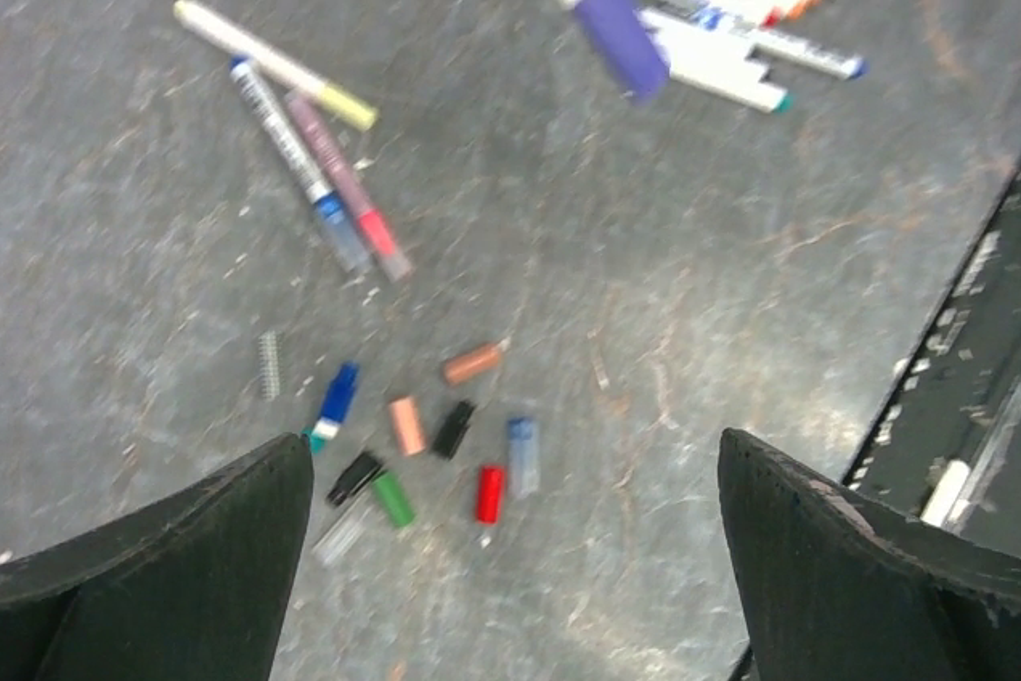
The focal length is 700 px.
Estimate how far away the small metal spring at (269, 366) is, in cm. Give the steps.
Physical span ≈ 3.7 cm
Endpoints: (267, 331), (271, 399)
Span in pixels = √((271 - 267)² + (399 - 331)²) = 68 px
Depth = focal length × physical span / span in pixels = 700 × 3.7 / 68 = 38.1 cm
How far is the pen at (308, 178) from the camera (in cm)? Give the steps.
Physical span ≈ 13.5 cm
Endpoints: (237, 58), (363, 271)
Span in pixels = √((363 - 237)² + (271 - 58)²) = 247 px
Depth = focal length × physical span / span in pixels = 700 × 13.5 / 247 = 38.3 cm
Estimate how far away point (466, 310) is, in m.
0.39
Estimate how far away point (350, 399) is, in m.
0.38
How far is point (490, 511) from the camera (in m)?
0.38
